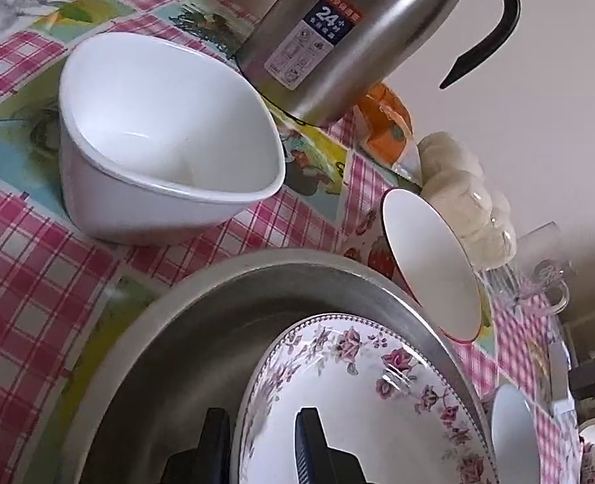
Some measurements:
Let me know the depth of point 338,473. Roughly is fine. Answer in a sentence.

From the lens, point 338,473 is about 8 cm away.

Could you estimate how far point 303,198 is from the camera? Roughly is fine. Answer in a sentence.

Seen from the camera, point 303,198 lies at a depth of 30 cm.

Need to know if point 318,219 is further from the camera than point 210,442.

Yes

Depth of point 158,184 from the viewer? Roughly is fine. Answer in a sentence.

The range from the camera to point 158,184 is 13 cm.

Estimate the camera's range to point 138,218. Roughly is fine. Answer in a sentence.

By my estimate, point 138,218 is 16 cm from the camera.

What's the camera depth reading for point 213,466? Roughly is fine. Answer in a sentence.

Point 213,466 is at a depth of 8 cm.

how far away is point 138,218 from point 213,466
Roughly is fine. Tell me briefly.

Straight-line distance, point 213,466 to point 138,218: 11 cm.

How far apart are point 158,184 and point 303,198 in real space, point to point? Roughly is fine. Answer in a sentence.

Going straight from point 158,184 to point 303,198 covers 17 cm.

